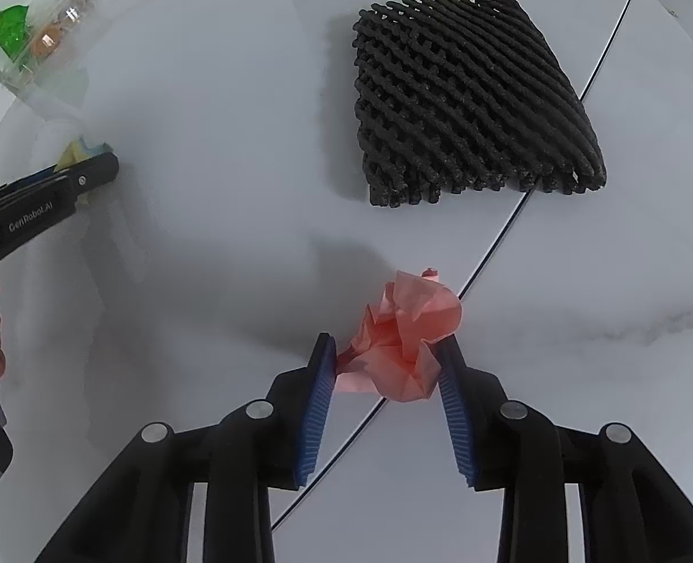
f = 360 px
Check whether the distance from the camera to the spot at pixel <162, 217> is below 300 mm. Return a boolean.
=> true
Who's farther from the camera here, the spot at pixel <468, 240> or the spot at pixel <437, 381>?
=> That would be the spot at pixel <468, 240>.
What's the distance from my viewpoint to the spot at pixel <567, 361>?
=> Its depth is about 115 mm.
200 mm: is the spot at pixel <383, 62> farther than that from the camera? Return a boolean.
=> false
At what distance from the camera does the spot at pixel <347, 161> appear?
=> It's roughly 153 mm from the lens.
How far away does the spot at pixel <126, 324> sit from the point where this was shot?
=> Roughly 163 mm from the viewpoint.
In three-dimensional space, how far apart are the spot at pixel <437, 381> and the spot at pixel <468, 240>?
=> I'd say 59 mm.
Can you measure the spot at pixel <162, 217> to the spot at pixel <347, 161>?
=> 104 mm
